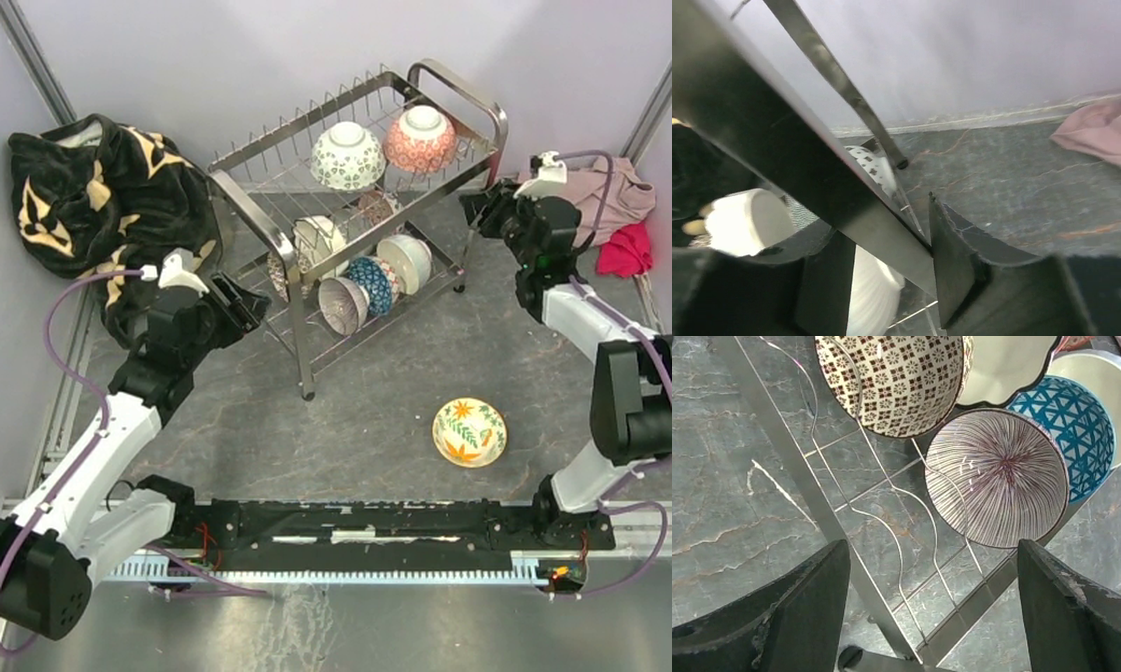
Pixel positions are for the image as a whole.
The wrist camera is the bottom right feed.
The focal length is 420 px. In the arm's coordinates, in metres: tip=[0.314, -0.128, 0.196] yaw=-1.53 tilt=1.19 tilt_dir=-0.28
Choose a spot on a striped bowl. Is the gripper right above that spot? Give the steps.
Striped bowl: at (1001, 477)
Where the gripper would land: (766, 562)
Offset right in the image ≈ 0.152 m
Offset up in the image ≈ 0.068 m
Image right, in the arm's axes = (cos(yaw), sin(yaw)) = (cos(-1.53), sin(-1.53)) = (0.041, -0.999)
Image up, in the arm's axes = (-sin(yaw), cos(yaw)) = (0.999, 0.041)
Move = offset right × image right + offset up × image up = 0.152 × (0.041, -0.999) + 0.068 × (0.999, 0.041) = (0.074, -0.149) m
Goal = tip + move = (0.314, -0.128) + (0.074, -0.149) = (0.388, -0.277) m
Length of the move = √(0.074² + (-0.149)²) = 0.166 m
Lined up (within 0.02 m)? 0.166 ≥ 0.02, so no
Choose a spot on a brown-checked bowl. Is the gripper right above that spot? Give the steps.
Brown-checked bowl: at (895, 337)
Where the gripper would land: (766, 562)
Offset right in the image ≈ 0.052 m
Offset up in the image ≈ 0.154 m
Image right, in the arm's axes = (cos(yaw), sin(yaw)) = (cos(-1.53), sin(-1.53)) = (0.041, -0.999)
Image up, in the arm's axes = (-sin(yaw), cos(yaw)) = (0.999, 0.041)
Move = offset right × image right + offset up × image up = 0.052 × (0.041, -0.999) + 0.154 × (0.999, 0.041) = (0.156, -0.046) m
Goal = tip + move = (0.314, -0.128) + (0.156, -0.046) = (0.470, -0.174) m
Length of the move = √(0.156² + (-0.046)²) = 0.163 m
Lined up (within 0.02 m)? 0.163 ≥ 0.02, so no
